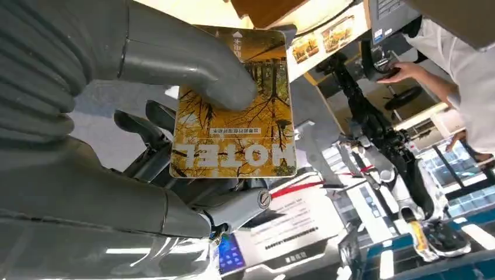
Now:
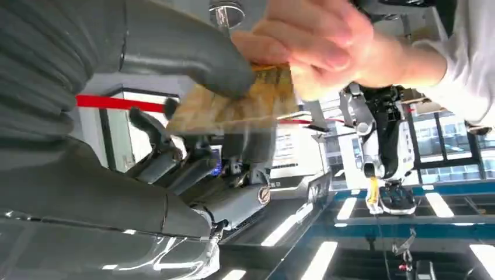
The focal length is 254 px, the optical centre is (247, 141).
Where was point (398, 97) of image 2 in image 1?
[406, 139]
